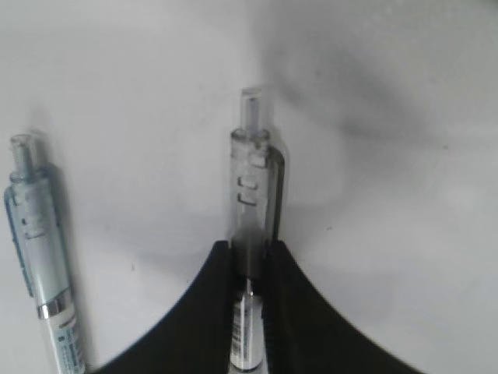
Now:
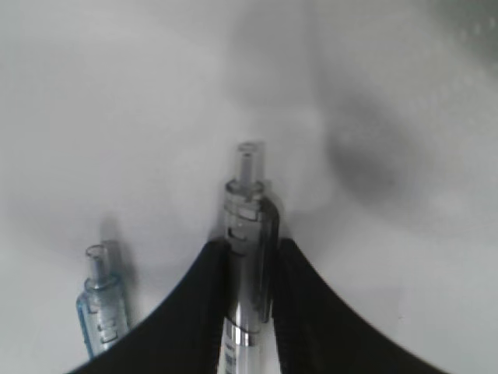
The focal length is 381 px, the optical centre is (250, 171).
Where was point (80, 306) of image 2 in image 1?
[7, 199]
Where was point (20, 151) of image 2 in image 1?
out of view
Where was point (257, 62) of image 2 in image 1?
out of view
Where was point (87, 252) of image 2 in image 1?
[12, 138]
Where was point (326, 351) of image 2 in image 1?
on the gripper
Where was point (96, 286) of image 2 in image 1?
[22, 176]
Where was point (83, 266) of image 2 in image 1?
[12, 159]
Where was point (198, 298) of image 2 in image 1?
on the gripper
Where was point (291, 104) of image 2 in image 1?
out of view
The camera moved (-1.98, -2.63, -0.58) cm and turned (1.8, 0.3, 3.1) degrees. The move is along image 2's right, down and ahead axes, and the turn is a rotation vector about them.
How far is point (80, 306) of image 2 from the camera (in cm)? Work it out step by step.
Same point in image 1: (7, 199)
Lens distortion: small
With the camera's turn undone = (7, 199) rotated by (-1.8, -0.3, -3.1) degrees = (6, 224)
Shift in y = 224 − 306 = -82 px
Pixels from centre = 224 − 171 = 53 px
Depth = (focal length × move down − pixels from centre × move ahead) ÷ shift = (381 × (-2.63) − 53 × (-0.58)) ÷ (-82) = (-1002.03 − (-30.74)) ÷ (-82) = -971.29 ÷ (-82) = 11.8 cm
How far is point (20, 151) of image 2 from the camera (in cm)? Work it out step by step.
Same point in image 1: out of view, so can't triangulate
Estimated depth ≈ 11.0 cm
